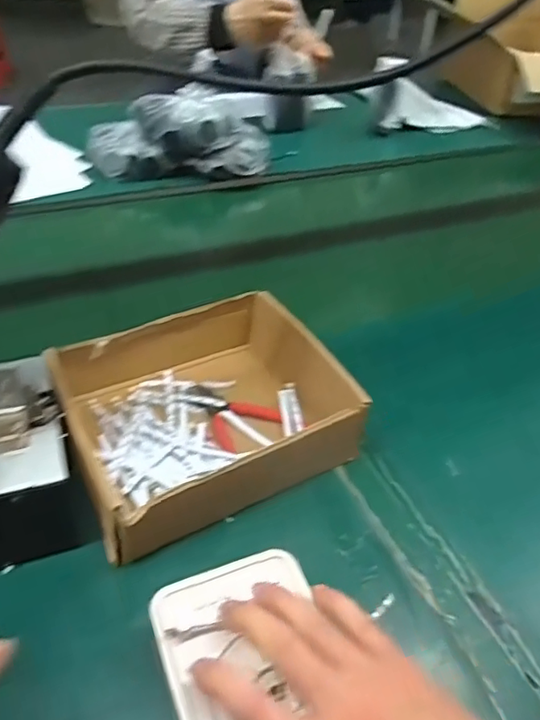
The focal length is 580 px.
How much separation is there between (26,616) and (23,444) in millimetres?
125

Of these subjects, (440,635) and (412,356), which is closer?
(440,635)

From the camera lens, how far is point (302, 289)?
88.4 centimetres

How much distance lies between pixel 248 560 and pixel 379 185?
916mm

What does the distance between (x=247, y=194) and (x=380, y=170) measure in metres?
0.33

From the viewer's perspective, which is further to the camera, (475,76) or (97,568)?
(475,76)

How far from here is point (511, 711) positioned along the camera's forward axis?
0.36 m

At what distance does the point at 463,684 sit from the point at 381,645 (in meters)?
0.11

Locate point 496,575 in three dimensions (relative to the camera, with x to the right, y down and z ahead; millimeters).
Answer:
(270, 256, 691)

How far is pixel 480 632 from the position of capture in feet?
1.31

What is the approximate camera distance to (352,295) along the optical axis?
0.90 meters

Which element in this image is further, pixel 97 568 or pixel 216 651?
pixel 97 568

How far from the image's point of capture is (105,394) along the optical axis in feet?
1.72

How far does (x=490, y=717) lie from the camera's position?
362mm

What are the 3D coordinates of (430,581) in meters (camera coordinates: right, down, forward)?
(0.117, 0.162, 0.425)

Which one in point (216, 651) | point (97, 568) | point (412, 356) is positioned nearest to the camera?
point (216, 651)

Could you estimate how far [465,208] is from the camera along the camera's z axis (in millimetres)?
1149

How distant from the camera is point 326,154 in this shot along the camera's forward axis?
1238 mm

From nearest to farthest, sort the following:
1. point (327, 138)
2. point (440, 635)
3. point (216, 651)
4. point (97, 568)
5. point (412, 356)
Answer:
point (216, 651) → point (440, 635) → point (97, 568) → point (412, 356) → point (327, 138)

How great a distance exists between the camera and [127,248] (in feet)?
2.79

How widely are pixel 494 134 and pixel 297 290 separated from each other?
0.63m

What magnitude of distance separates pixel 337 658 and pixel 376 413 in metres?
0.56

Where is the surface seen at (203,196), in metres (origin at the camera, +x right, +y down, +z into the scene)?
(-0.103, -0.252, 0.899)
